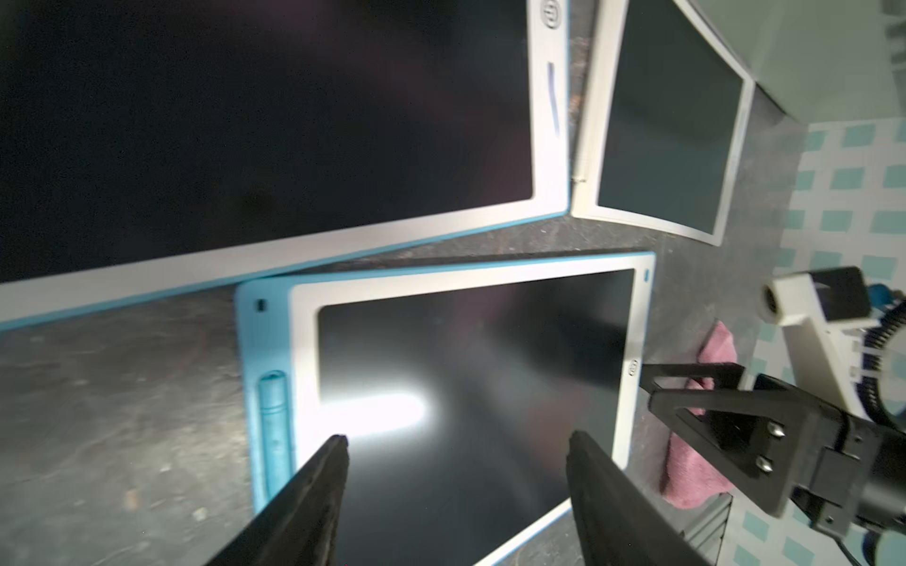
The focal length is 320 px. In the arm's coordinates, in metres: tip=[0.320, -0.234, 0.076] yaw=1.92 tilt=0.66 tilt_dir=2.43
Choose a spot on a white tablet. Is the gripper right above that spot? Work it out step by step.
White tablet: at (668, 93)
Going straight down, the gripper lands at: (379, 373)
Gap right in the picture ≈ 0.228 m
Gap up in the picture ≈ 0.153 m
Picture right, in the arm's axes = (cos(yaw), sin(yaw)) = (cos(1.92), sin(1.92)) = (-0.342, 0.940)
Picture up, in the arm's axes = (-sin(yaw), cos(yaw)) = (-0.940, -0.342)
Move = gap right × picture right + gap up × picture up = 0.228 × (-0.342, 0.940) + 0.153 × (-0.940, -0.342) = (-0.222, 0.162) m
Target = tip + move = (0.320, -0.234) + (-0.222, 0.162) = (0.098, -0.072) m
Length of the move = √((-0.222)² + 0.162²) = 0.275 m
Lined up (within 0.02 m)? 0.275 ≥ 0.02, so no
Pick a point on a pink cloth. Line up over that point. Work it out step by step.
Pink cloth: at (693, 478)
Going straight down, the gripper lands at: (379, 373)
Gap right in the picture ≈ 0.324 m
Gap up in the picture ≈ -0.187 m
Picture right, in the arm's axes = (cos(yaw), sin(yaw)) = (cos(1.92), sin(1.92)) = (-0.342, 0.940)
Picture up, in the arm's axes = (-sin(yaw), cos(yaw)) = (-0.940, -0.342)
Move = gap right × picture right + gap up × picture up = 0.324 × (-0.342, 0.940) + (-0.187) × (-0.940, -0.342) = (0.065, 0.369) m
Target = tip + move = (0.320, -0.234) + (0.065, 0.369) = (0.385, 0.135) m
Length of the move = √(0.065² + 0.369²) = 0.375 m
Lined up to begin with (within 0.02 m)? 0.375 ≥ 0.02, so no
